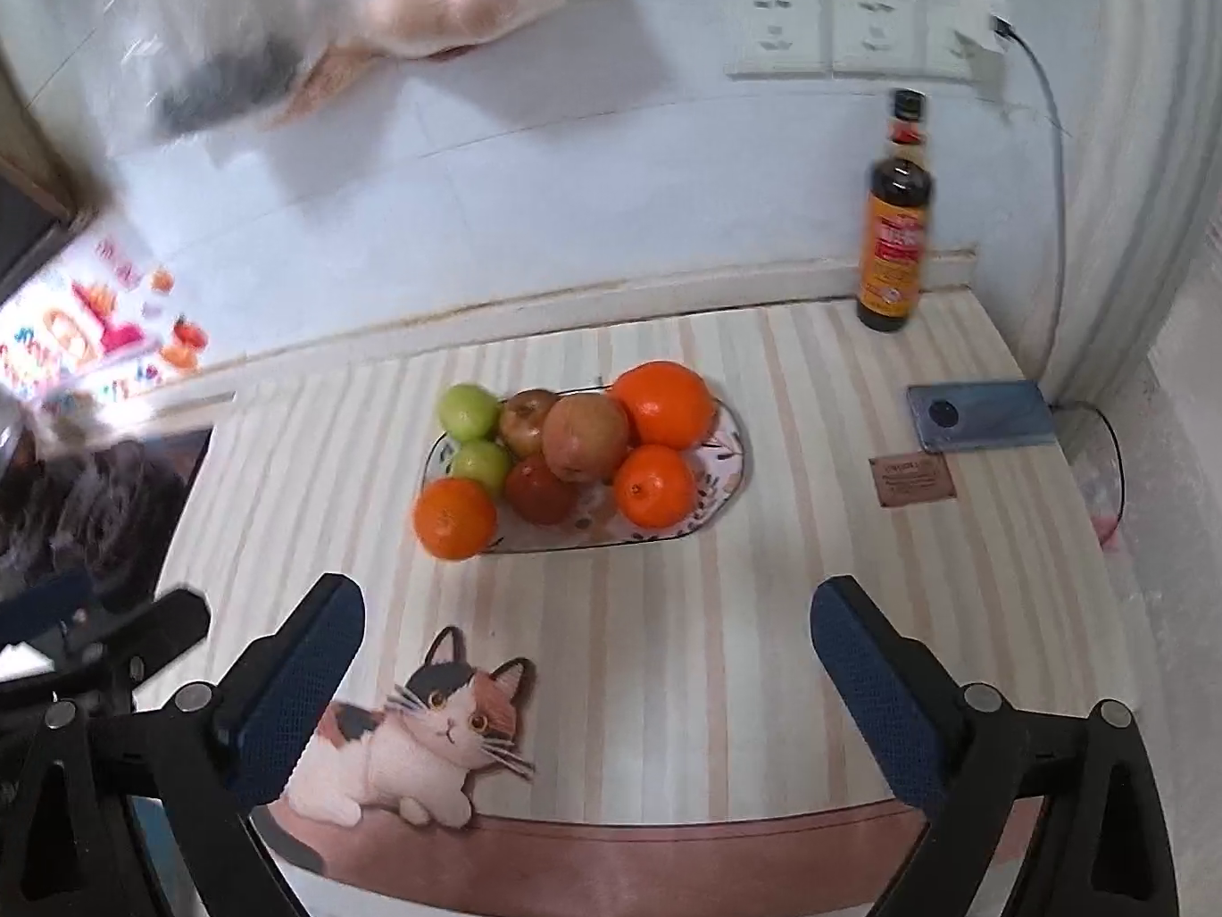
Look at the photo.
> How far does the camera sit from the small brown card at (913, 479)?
39.8 centimetres
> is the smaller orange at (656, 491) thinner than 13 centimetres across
yes
